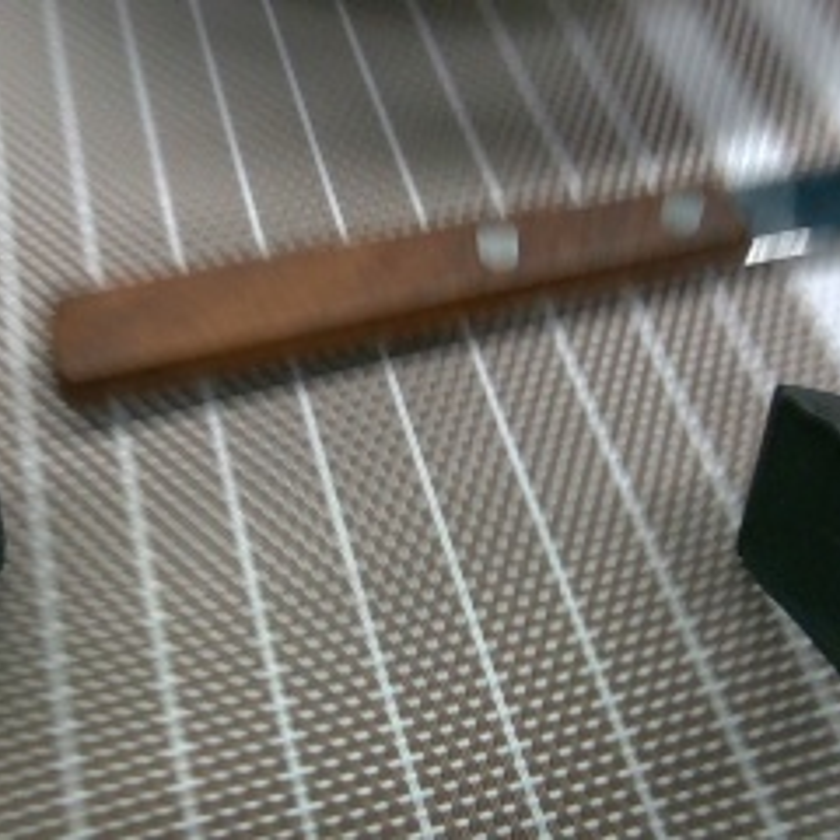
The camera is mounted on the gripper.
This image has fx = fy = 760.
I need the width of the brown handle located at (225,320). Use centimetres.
1.3 cm
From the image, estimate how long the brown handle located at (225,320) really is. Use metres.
0.101 m
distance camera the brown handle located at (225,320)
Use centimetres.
10.6 cm
